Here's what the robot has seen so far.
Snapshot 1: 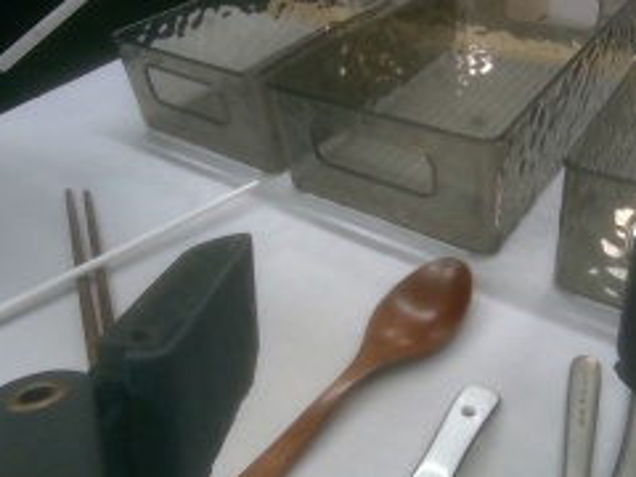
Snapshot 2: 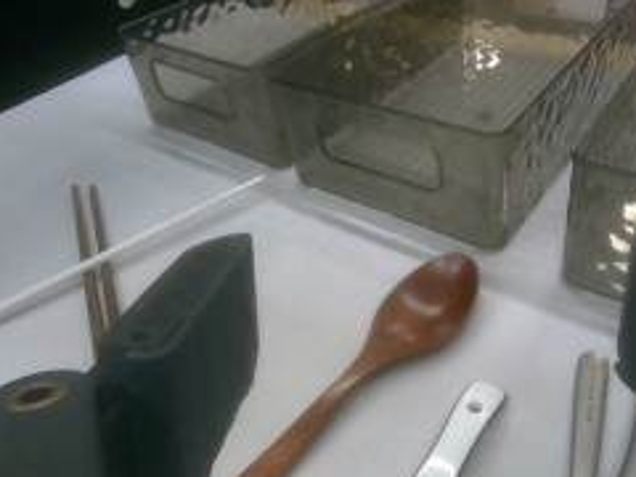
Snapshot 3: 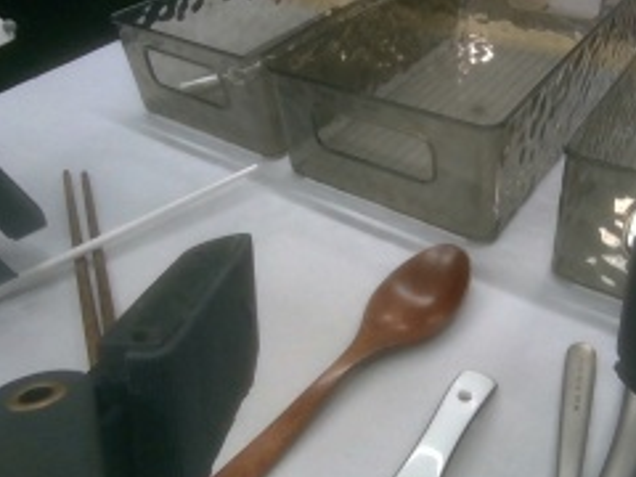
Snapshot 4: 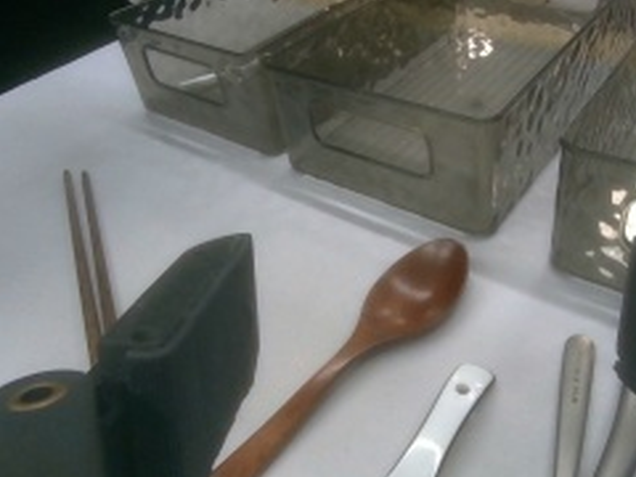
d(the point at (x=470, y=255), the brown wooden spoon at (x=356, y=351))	4 inches
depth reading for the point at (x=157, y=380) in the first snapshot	3 inches
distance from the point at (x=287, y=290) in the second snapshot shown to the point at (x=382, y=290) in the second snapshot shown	2 inches
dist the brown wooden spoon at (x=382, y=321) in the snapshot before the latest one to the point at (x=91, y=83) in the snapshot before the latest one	16 inches
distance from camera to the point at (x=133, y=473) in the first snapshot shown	3 inches
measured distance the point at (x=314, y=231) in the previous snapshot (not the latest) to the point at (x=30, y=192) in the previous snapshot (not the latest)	8 inches
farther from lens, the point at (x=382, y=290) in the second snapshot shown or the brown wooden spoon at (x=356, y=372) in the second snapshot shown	the point at (x=382, y=290) in the second snapshot shown
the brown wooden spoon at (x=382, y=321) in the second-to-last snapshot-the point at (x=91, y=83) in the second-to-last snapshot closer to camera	the brown wooden spoon at (x=382, y=321) in the second-to-last snapshot
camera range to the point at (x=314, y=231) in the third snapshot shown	14 inches
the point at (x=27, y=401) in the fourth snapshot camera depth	3 inches
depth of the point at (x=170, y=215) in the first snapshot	16 inches
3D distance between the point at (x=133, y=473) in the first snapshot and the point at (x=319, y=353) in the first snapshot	9 inches
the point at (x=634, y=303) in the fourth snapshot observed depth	3 inches
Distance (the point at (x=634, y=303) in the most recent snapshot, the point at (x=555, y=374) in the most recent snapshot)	7 inches
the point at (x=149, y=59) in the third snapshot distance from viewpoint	17 inches
